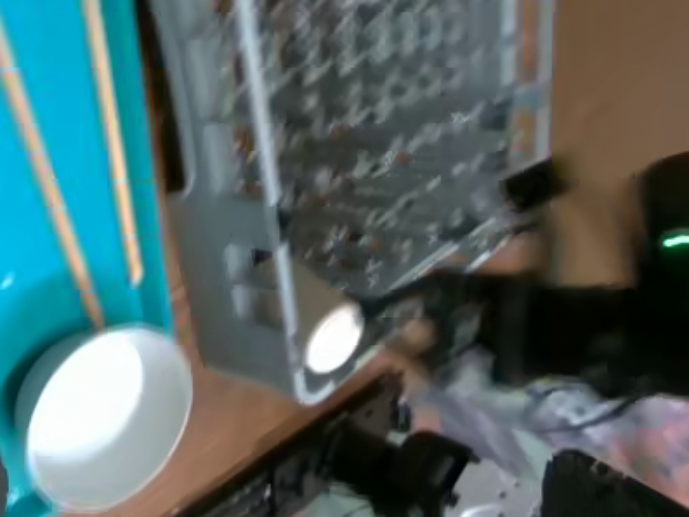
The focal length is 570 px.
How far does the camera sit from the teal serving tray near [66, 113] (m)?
0.333 m
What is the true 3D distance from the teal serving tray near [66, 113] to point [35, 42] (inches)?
1.7 in
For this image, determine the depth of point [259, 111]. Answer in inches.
13.2 in
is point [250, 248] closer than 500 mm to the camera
Yes
